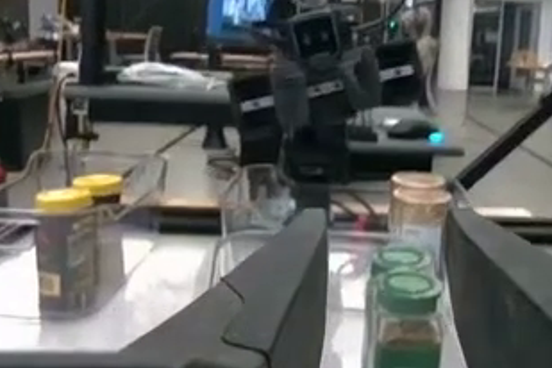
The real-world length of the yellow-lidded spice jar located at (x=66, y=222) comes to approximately 11.7 cm.
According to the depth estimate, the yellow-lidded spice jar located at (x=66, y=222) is 52.7 cm from the camera.
